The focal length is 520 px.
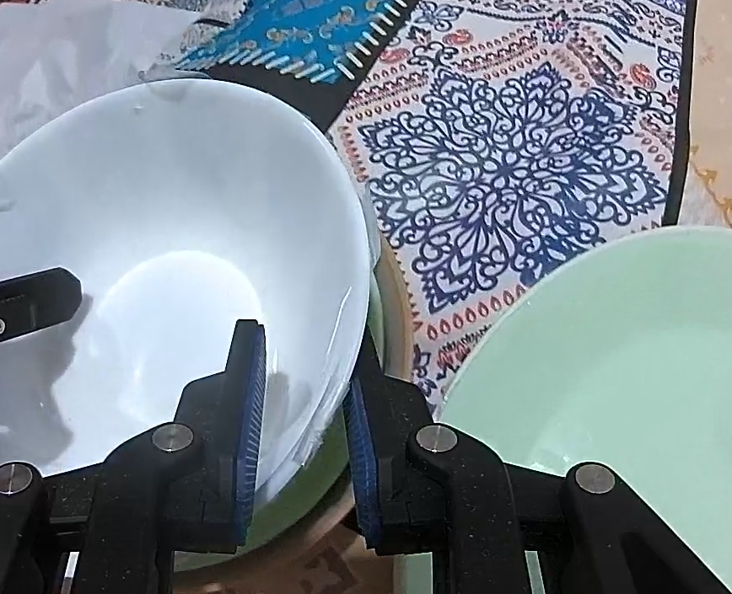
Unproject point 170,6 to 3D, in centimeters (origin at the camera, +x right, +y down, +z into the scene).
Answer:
(-23.6, -35.6, 53.8)

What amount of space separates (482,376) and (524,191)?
0.09m

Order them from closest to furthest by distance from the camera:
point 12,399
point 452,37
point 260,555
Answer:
point 260,555, point 12,399, point 452,37

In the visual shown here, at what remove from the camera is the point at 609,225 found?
189 millimetres

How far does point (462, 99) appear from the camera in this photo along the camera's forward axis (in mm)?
245

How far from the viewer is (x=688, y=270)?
15.8 centimetres

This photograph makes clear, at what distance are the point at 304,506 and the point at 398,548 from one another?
0.182 feet

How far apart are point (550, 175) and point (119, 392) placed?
186mm

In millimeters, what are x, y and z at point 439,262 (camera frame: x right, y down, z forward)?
(29, -13, 207)

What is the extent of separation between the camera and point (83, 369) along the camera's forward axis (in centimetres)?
15.7

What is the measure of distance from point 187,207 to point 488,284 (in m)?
0.11

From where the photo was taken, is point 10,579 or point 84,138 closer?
point 10,579

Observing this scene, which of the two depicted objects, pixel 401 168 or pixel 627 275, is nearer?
pixel 627 275

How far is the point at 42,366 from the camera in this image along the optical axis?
0.15 m

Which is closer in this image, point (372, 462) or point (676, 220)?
point (372, 462)

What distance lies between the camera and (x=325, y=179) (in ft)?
0.42

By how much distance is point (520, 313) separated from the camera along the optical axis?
15.8cm

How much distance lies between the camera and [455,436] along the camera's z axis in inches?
3.26

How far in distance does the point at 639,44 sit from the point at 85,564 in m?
0.31

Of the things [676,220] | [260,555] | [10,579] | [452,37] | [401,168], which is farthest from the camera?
[452,37]

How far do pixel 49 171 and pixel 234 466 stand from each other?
0.13 m

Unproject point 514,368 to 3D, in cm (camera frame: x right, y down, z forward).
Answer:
(4.6, 2.3, 15.6)

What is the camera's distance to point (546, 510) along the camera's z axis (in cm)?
7.4
